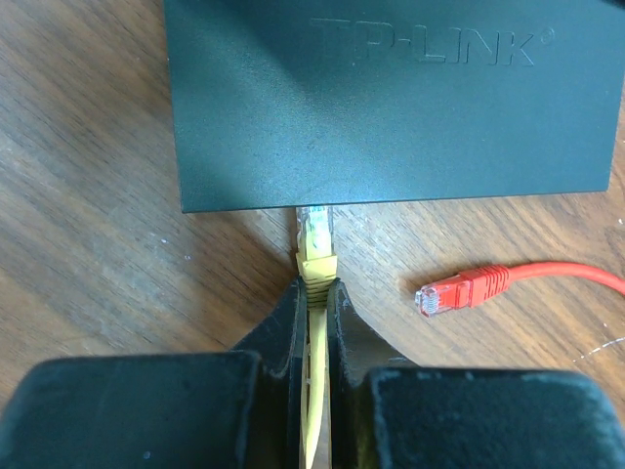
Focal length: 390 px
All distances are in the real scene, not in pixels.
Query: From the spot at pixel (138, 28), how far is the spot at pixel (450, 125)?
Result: 10.4 centimeters
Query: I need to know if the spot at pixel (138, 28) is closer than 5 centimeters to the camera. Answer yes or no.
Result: No
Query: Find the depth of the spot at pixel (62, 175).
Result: 12.4 centimeters
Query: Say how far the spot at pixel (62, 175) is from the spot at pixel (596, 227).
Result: 22.5 centimeters
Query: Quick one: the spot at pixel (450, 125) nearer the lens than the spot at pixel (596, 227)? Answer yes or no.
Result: Yes
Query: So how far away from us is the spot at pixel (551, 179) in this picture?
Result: 14.0 centimeters
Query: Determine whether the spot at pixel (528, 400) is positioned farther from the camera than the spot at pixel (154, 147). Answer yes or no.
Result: No
